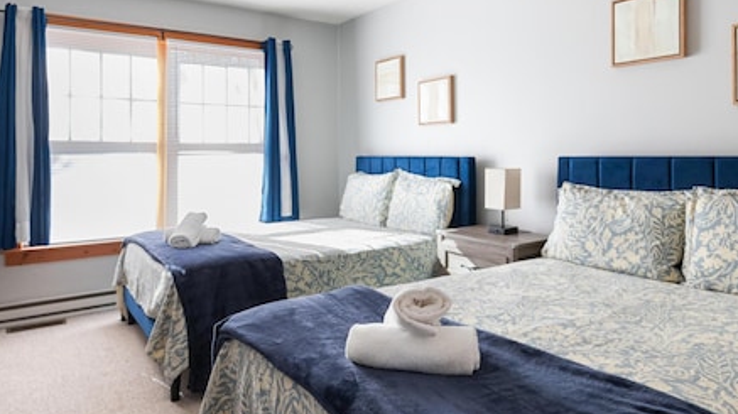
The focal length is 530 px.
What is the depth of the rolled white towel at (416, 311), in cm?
145.7
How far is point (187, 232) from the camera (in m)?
3.25
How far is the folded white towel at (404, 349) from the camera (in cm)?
137.9
